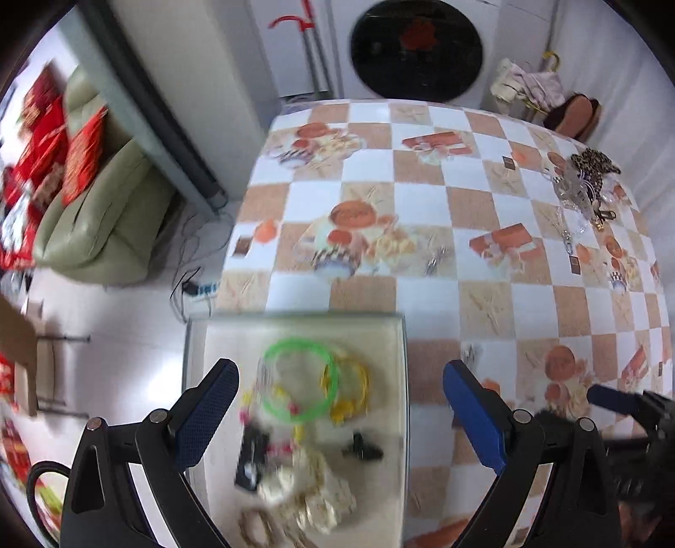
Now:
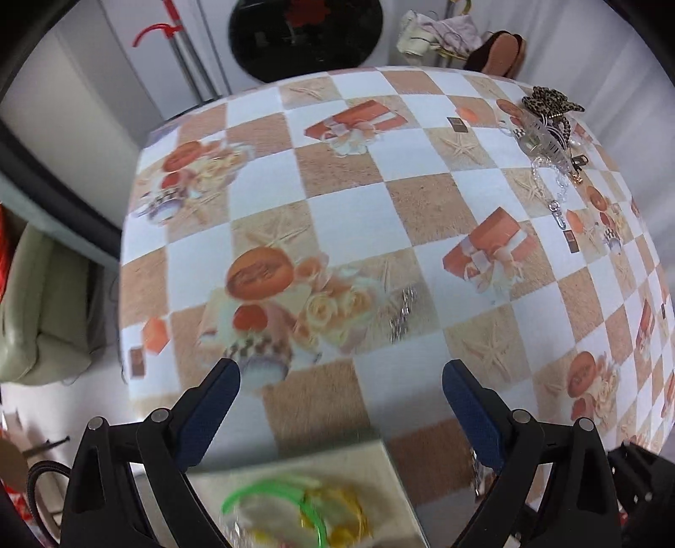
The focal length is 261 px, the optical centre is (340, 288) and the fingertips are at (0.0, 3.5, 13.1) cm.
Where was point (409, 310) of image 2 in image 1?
[439, 261]
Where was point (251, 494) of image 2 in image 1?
[291, 350]
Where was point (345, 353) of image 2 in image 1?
[393, 273]
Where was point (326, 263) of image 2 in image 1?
[396, 220]
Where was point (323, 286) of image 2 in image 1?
[391, 232]
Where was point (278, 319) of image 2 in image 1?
[358, 241]
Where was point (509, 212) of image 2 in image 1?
[527, 228]
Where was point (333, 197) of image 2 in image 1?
[411, 185]
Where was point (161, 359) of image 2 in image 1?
[265, 247]
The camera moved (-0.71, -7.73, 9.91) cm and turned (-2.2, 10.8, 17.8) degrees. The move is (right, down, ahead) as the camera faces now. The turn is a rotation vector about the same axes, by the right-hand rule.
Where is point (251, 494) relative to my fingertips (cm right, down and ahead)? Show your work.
Match in image 1: (291, 350)
Lens distortion: too large to triangulate
Depth by eye: about 13.6 cm
Right of the camera: about -6.4 cm
Down from the camera: about 14.9 cm
From the fingertips = (right, down, depth) - fingertips = (-6.4, 14.9, 13.6) - (0.0, 3.5, 13.1) = (-6.4, 11.4, 0.5) cm
Between the fingers? no
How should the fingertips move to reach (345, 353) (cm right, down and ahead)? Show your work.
Match in image 1: (393, 273)
Lens distortion: small
Corrected for the turn = (393, 273) rotated by (2.2, -10.8, -17.8) degrees = (335, 256)
Shift in y = 256 - 353 = -97 px
Pixels from centre = 256 - 288 = -32 px
Depth = (focal length * move down - pixels from centre * move ahead) / shift = (261 * (-7.73) - (-32) * 9.91) / (-97) = (-2017.53 - (-317.12)) / (-97) = -1700.41 / (-97) = 17.5 cm
Right of the camera = (x - centre x) * depth / focal length = (345 - 340) * 17.5 / 261 = 0.3 cm
Down from the camera = (y - centre y) * depth / focal length = (353 - 288) * 17.5 / 261 = 4.4 cm
From the fingertips = (right, down, depth) - fingertips = (0.3, 4.4, 17.5) - (0.0, 3.5, 13.1) = (0.3, 0.9, 4.4) cm
Between the fingers? no
